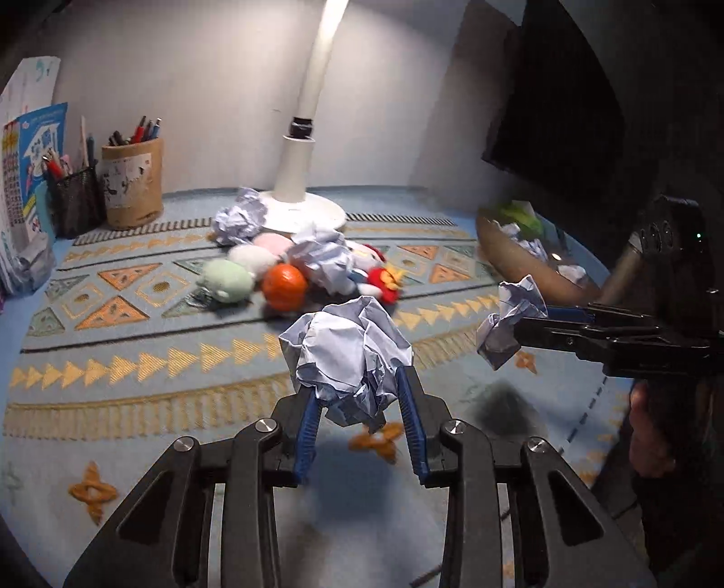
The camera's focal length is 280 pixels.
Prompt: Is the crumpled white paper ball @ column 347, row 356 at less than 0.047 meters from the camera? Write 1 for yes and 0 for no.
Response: 0

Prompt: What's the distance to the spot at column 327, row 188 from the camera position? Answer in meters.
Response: 0.489 meters

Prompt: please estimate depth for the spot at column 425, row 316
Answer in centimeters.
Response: 28.7 centimeters

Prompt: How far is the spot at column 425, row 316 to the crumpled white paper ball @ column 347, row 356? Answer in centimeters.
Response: 19.3 centimeters

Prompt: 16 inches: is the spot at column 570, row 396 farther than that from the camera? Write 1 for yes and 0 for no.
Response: 0

